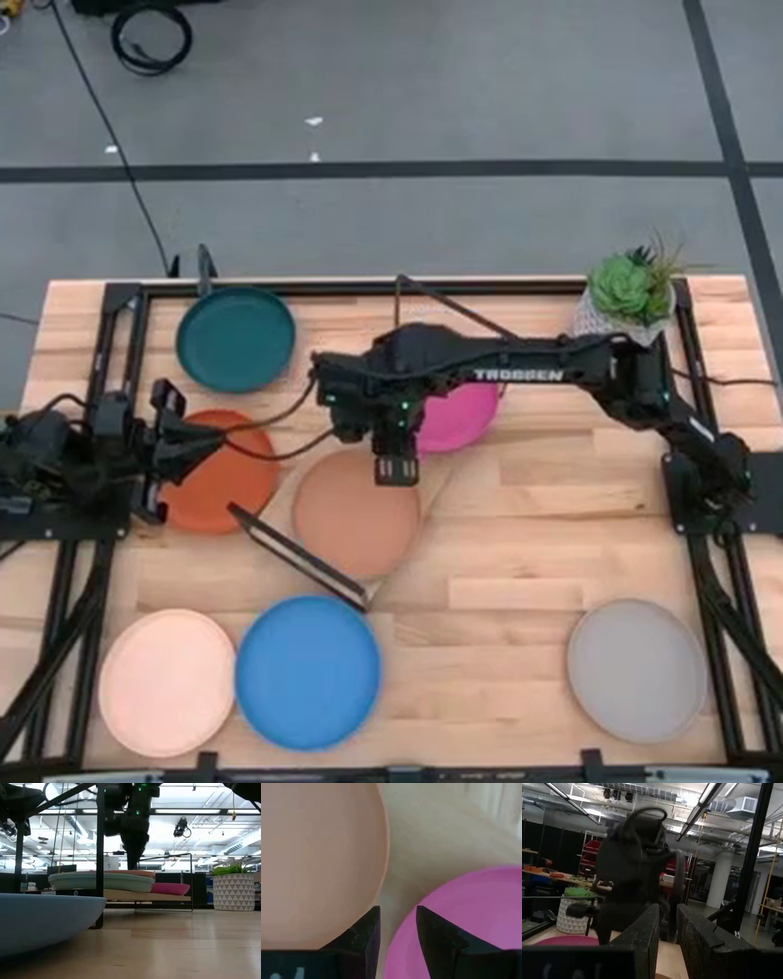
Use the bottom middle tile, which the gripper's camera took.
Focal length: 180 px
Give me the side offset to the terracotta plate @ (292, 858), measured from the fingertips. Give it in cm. Around 8.9 centimetres to the left.
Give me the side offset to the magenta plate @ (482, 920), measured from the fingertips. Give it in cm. Around 8.6 centimetres to the right.
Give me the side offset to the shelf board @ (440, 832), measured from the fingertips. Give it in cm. Around 3.8 centimetres to the right.
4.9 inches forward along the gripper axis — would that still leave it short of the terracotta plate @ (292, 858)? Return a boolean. False
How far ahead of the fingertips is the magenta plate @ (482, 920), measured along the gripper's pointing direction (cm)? About 5.1 centimetres along the axis.
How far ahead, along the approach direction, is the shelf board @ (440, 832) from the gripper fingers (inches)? That'd be 2.4 inches.
